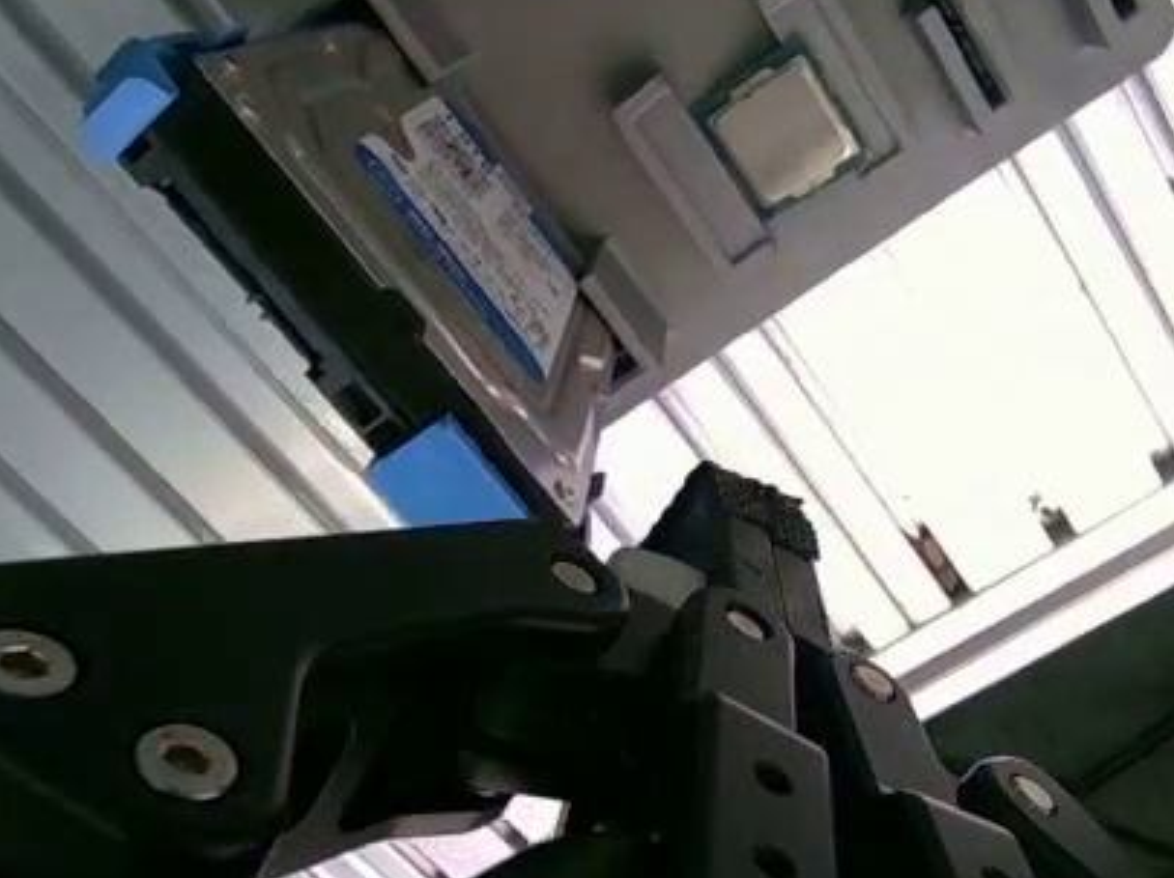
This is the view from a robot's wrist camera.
Before I do anything, I need to know how wide the processor chip is. [centimetres] Format: JSON
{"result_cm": 3.1}
Of the two, the disk and the processor chip, which is closest to the camera? Format: JSON
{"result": "disk"}
